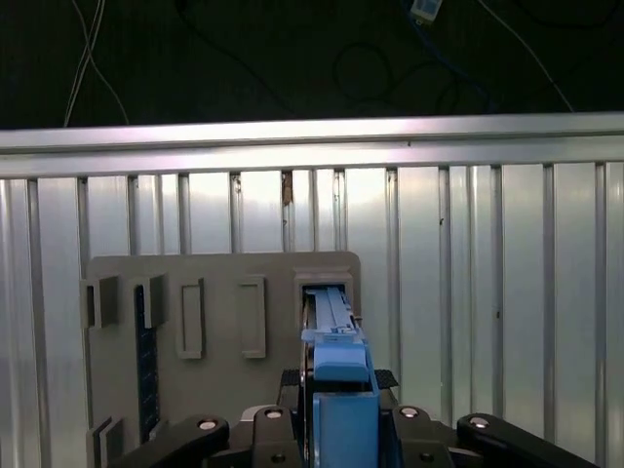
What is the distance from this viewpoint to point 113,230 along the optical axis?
299 millimetres

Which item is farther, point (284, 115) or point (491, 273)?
point (284, 115)

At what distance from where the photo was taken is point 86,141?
0.294 metres

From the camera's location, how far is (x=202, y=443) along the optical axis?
0.325 feet

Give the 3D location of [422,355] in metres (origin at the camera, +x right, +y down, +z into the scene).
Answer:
(0.087, 0.091, 0.298)

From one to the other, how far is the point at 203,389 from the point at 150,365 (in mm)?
43

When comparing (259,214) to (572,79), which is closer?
(259,214)

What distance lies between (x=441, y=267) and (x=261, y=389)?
16.5cm

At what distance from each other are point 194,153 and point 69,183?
101 millimetres

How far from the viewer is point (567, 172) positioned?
292mm

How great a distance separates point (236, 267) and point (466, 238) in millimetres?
176

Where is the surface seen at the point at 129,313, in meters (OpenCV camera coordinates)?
(-0.137, 0.057, 0.292)

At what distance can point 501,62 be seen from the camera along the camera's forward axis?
1112 millimetres

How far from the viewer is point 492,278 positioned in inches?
11.74

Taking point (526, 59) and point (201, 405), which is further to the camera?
point (526, 59)

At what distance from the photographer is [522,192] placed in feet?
0.963

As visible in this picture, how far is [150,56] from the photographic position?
1131 mm

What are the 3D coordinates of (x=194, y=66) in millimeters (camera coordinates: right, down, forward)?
(-338, -504, 1130)

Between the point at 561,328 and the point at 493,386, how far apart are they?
0.225 feet

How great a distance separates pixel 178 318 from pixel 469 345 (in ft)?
0.726

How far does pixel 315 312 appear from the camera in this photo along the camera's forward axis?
7.88 inches
